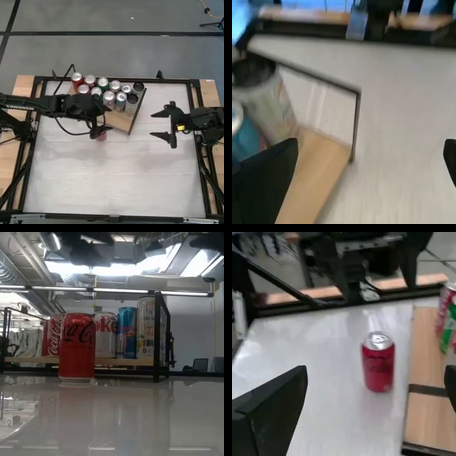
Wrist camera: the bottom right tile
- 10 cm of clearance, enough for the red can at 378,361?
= Yes.
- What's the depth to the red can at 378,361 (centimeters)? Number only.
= 36.9
